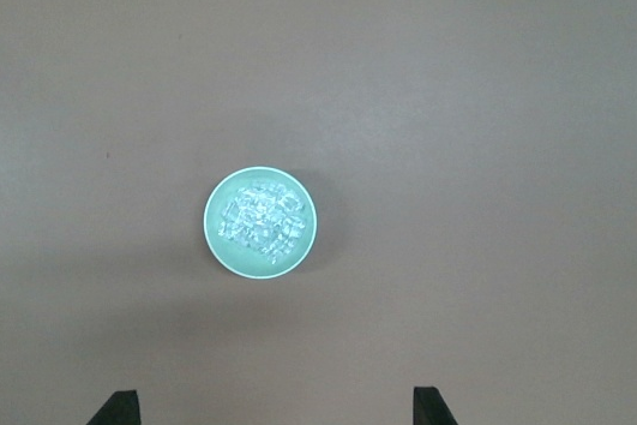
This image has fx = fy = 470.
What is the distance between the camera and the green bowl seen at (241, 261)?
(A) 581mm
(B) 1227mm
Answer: A
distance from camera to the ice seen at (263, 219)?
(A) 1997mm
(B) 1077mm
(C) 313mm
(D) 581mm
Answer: D
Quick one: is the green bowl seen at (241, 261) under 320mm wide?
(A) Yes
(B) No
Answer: A
